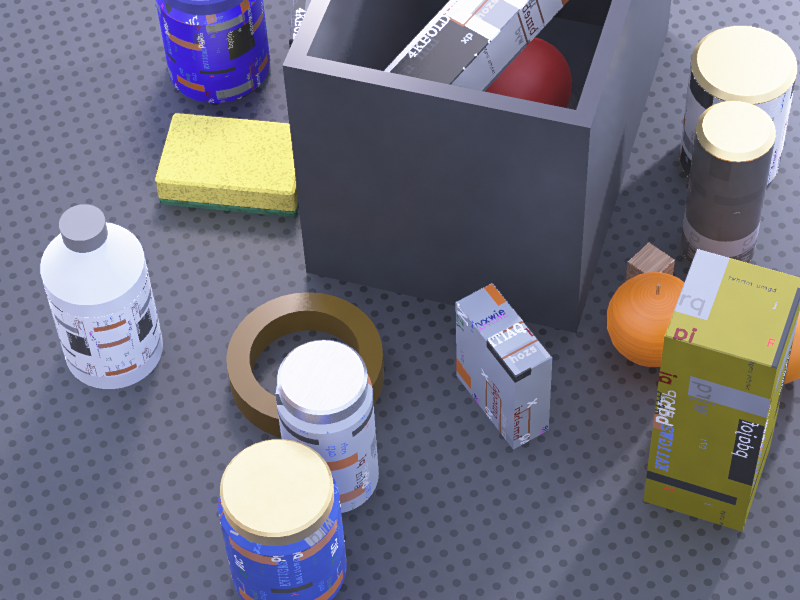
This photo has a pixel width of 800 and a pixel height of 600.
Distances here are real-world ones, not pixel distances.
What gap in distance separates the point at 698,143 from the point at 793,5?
0.298 metres

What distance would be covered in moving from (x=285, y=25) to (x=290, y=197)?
19.6 cm

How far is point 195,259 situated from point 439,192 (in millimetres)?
222

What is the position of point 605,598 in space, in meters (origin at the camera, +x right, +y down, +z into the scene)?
(0.132, 0.192, 1.314)

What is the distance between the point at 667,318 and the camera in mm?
1373

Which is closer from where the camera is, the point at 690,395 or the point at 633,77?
the point at 690,395

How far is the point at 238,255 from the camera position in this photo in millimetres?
1486

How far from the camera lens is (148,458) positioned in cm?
138.7

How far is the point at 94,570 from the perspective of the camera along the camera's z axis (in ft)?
4.388

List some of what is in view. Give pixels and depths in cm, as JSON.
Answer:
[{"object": "jar", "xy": [282, 523], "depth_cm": 123.0}, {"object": "box", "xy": [720, 388], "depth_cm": 122.0}]

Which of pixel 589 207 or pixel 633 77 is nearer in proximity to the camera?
pixel 589 207

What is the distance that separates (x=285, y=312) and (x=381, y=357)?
7.8cm

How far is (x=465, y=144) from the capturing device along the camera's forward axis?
4.286 feet

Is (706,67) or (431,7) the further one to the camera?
(431,7)

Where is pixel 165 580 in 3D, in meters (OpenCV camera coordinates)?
(-0.153, 0.183, 1.332)

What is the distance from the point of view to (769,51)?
4.719ft

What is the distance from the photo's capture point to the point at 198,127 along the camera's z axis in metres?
1.521

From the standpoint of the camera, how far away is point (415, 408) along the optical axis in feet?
4.605
